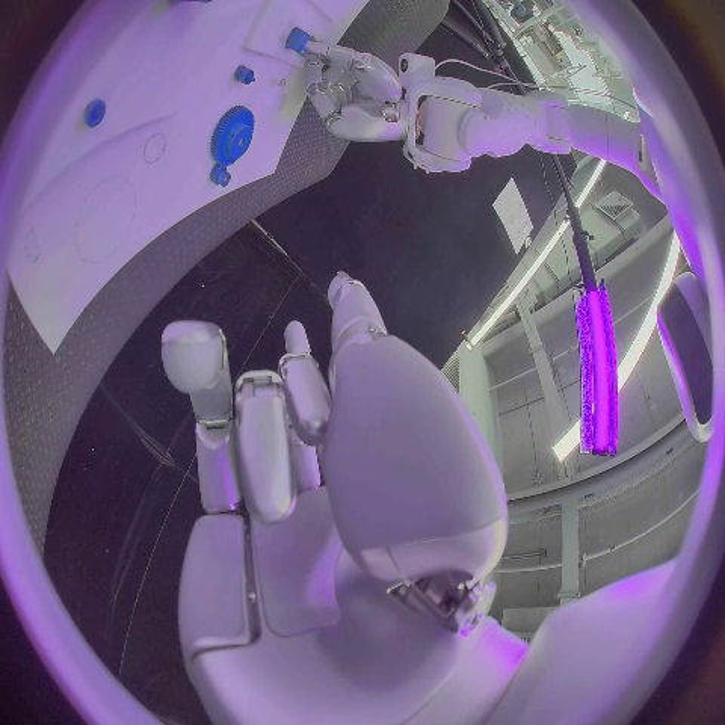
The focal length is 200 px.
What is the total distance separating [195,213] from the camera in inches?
7.45

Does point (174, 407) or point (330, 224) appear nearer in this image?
point (174, 407)

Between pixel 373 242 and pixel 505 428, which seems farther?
pixel 505 428

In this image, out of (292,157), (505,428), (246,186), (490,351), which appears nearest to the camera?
(246,186)

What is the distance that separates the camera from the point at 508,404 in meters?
2.341

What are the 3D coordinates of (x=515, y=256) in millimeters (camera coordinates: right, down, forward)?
(930, -496, 925)

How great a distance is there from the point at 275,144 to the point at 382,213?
0.709m

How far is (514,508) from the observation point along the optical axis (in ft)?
4.154

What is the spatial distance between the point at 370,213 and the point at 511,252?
82.8cm

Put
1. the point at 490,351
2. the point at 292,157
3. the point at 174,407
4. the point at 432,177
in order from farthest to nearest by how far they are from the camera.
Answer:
the point at 490,351
the point at 432,177
the point at 174,407
the point at 292,157

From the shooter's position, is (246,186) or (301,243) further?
(301,243)

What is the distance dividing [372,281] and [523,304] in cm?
253.6

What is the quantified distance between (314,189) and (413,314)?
27.28 inches

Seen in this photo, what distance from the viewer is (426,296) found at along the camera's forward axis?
101.2 centimetres

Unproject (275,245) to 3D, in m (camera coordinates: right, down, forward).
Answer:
(-0.382, -0.439, 0.865)

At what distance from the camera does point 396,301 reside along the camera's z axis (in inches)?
39.95

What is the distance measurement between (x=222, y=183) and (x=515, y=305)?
3404 mm

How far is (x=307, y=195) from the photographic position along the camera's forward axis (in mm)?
800

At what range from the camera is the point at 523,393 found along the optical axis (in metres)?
2.179

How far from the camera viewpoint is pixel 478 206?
0.833 metres

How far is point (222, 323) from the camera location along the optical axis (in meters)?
0.684

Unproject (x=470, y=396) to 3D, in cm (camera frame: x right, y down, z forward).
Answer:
(123.1, 30.2, 200.9)

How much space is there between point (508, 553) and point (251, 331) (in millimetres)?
2637
